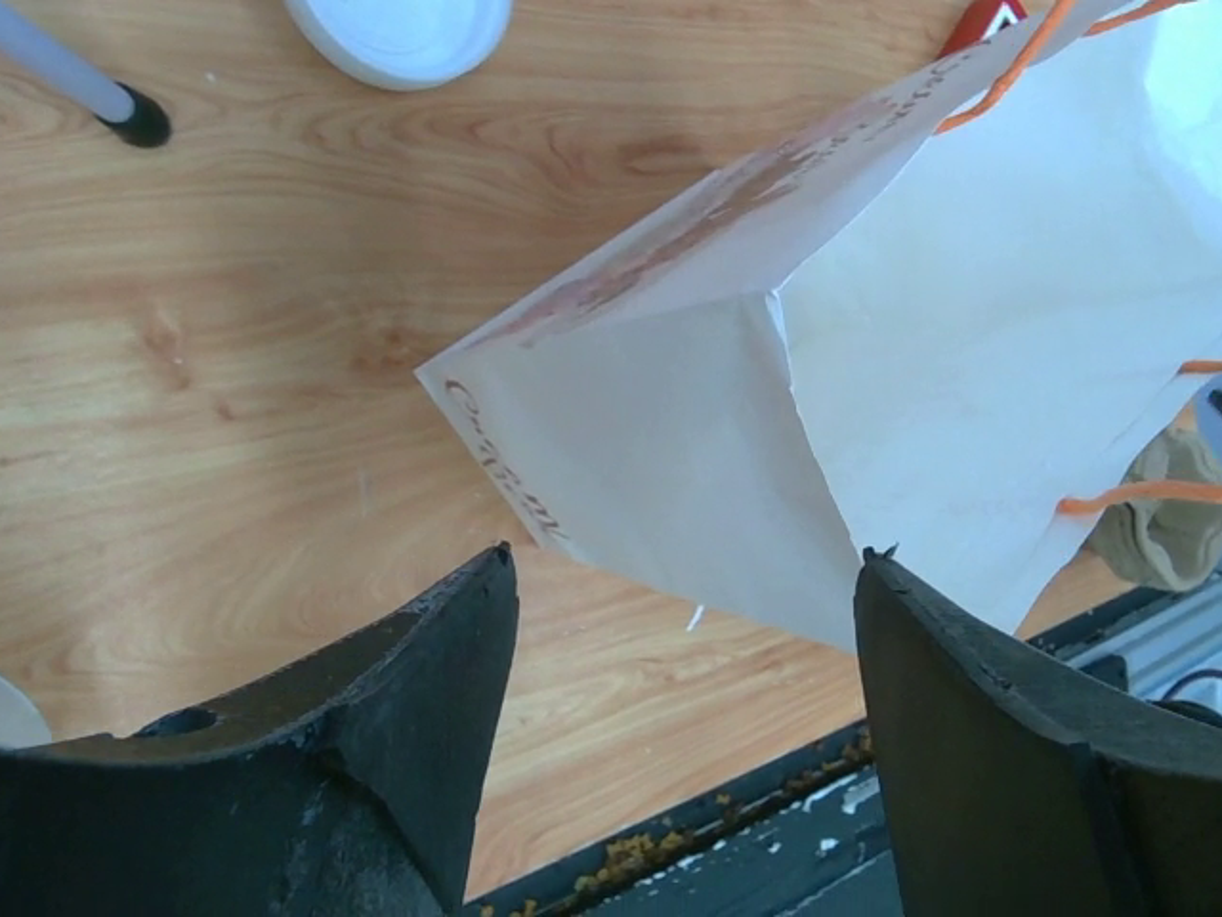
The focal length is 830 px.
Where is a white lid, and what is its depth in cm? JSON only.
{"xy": [405, 42], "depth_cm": 34.9}
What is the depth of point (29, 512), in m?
0.315
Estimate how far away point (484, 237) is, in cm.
40.4
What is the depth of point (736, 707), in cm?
49.3
